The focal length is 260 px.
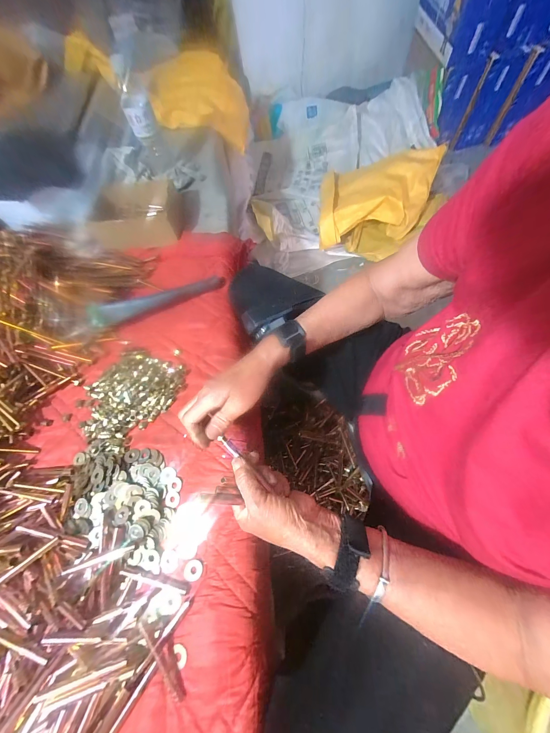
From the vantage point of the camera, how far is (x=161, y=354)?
1.591 feet

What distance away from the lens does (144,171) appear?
27.62 inches

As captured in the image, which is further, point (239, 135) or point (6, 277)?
point (239, 135)

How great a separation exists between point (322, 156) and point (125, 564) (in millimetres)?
1595

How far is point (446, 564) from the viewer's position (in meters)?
0.26

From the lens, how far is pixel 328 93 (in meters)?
1.31

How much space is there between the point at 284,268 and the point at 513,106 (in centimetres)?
124.3

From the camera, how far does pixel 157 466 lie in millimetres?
395

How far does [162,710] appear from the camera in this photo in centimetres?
28.6

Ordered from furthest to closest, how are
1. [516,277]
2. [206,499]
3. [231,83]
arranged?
[231,83] > [206,499] > [516,277]

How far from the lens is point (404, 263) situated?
0.31m

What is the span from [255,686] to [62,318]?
0.62 m

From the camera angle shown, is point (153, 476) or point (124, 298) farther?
point (124, 298)

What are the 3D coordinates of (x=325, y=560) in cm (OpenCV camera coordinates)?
(5.0, 18.9, 25.7)

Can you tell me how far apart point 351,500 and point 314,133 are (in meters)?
1.56

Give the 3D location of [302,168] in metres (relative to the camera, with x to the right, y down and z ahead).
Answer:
(0.149, -1.051, 1.403)

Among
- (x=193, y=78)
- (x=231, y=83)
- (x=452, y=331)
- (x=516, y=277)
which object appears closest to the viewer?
(x=516, y=277)

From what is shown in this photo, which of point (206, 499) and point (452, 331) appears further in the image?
point (206, 499)

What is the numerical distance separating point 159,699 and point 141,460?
0.857ft

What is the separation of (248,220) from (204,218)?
544 millimetres

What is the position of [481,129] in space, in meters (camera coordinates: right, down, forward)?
(0.940, -1.080, 1.200)

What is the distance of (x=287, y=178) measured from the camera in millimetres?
1405

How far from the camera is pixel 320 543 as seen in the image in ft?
0.87
